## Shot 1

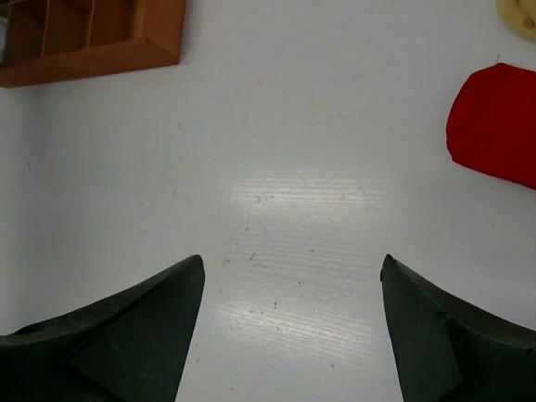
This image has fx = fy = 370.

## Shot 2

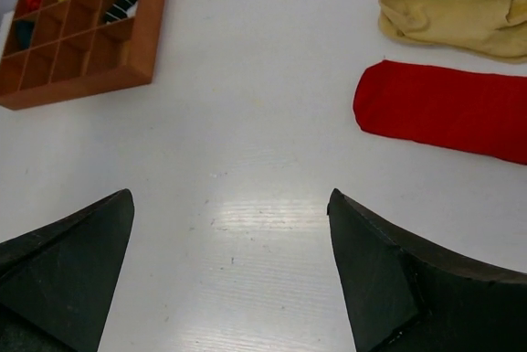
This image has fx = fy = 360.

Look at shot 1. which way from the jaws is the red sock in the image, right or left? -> Right.
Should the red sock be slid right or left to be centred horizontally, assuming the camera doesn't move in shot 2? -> Left.
